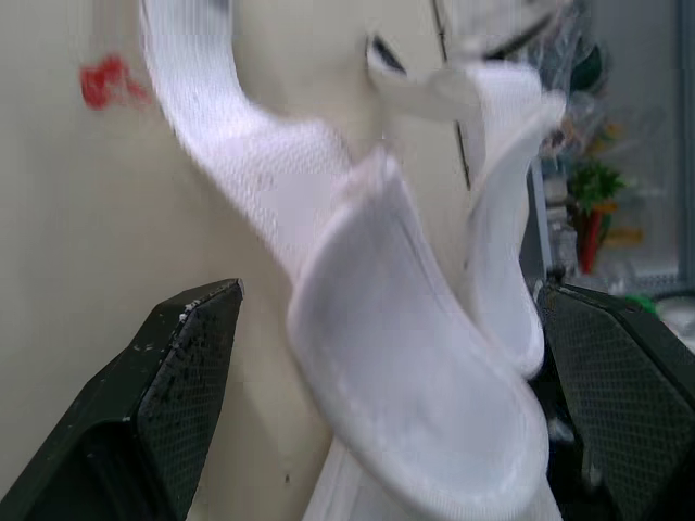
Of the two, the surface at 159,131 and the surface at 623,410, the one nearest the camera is the surface at 623,410.
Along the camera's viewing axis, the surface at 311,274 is eight centimetres out.
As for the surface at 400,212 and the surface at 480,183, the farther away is the surface at 480,183.
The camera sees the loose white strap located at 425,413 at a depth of nine centimetres.
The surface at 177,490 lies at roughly seven centimetres from the camera.
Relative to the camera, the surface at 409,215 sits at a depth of ten centimetres.
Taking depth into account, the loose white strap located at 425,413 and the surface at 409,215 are four centimetres apart.
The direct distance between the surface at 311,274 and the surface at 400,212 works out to three centimetres.
